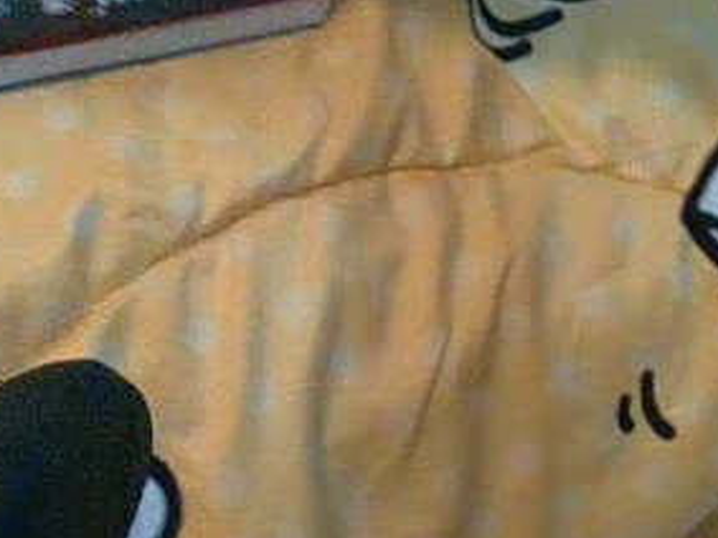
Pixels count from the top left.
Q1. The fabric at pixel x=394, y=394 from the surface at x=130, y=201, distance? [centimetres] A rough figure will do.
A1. 10 centimetres

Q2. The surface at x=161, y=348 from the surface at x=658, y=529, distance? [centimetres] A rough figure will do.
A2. 19 centimetres

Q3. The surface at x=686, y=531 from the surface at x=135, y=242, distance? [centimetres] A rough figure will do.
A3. 22 centimetres

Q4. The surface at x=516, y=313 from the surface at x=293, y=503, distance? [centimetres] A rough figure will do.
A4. 9 centimetres

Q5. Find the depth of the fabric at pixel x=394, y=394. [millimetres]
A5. 314 millimetres

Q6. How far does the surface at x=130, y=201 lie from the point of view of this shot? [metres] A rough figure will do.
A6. 0.30 metres

